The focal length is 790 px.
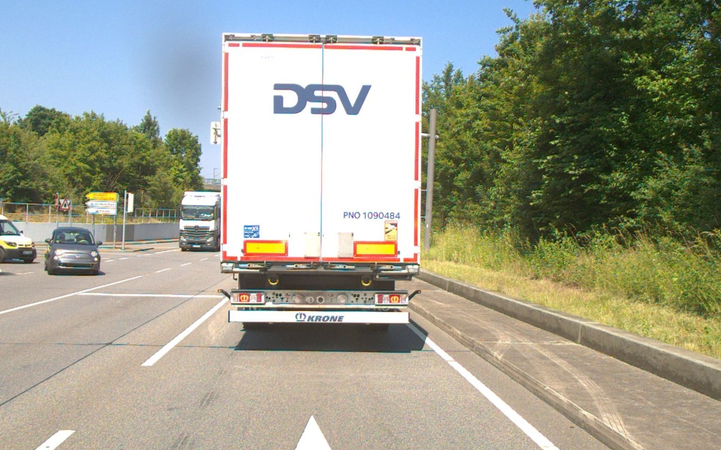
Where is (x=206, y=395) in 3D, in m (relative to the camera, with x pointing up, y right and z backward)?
(-1.56, -1.48, -7.49)

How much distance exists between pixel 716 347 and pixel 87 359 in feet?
23.0

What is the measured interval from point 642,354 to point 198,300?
11.2 meters

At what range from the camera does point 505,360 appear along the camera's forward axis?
371 inches

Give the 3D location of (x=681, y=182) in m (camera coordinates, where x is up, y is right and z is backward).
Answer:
(0.77, 6.10, -15.25)

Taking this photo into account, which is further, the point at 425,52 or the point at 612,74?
the point at 612,74

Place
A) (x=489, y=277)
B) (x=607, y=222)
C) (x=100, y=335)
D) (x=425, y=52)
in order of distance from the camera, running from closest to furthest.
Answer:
(x=425, y=52) < (x=100, y=335) < (x=607, y=222) < (x=489, y=277)

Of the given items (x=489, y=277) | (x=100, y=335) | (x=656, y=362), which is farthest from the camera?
(x=489, y=277)

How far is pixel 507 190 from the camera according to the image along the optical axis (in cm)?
2659

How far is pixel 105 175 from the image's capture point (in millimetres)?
68588

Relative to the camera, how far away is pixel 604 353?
32.8 feet

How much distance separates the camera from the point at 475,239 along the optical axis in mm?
29782

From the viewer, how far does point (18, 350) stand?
32.5 ft

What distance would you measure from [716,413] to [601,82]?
1378cm

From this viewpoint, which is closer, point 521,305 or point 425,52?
point 425,52

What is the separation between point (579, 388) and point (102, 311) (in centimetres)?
1035

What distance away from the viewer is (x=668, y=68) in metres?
15.7

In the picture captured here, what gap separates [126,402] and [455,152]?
106ft

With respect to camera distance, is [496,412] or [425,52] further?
[425,52]

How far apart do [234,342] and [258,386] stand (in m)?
3.30

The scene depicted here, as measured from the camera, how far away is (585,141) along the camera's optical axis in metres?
19.0

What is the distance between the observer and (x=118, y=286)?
2150cm

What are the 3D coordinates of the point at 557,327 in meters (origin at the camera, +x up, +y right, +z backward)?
(-1.48, 2.97, -12.03)
